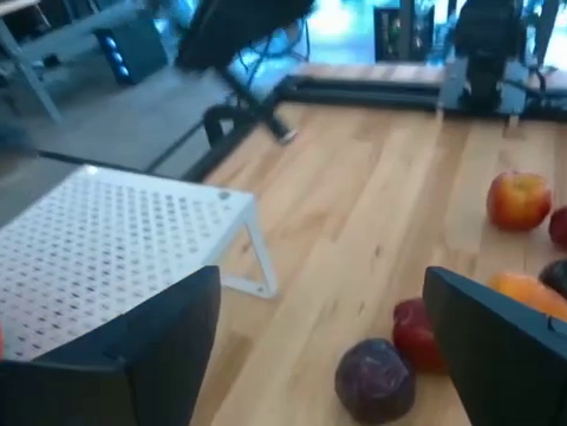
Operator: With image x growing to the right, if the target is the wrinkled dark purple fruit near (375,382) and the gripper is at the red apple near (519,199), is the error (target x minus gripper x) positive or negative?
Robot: negative
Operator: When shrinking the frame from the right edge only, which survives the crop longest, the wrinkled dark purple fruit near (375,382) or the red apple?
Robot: the wrinkled dark purple fruit
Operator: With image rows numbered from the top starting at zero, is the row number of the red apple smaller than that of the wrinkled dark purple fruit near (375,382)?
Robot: yes
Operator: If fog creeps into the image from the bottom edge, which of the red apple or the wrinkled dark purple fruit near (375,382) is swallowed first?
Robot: the wrinkled dark purple fruit
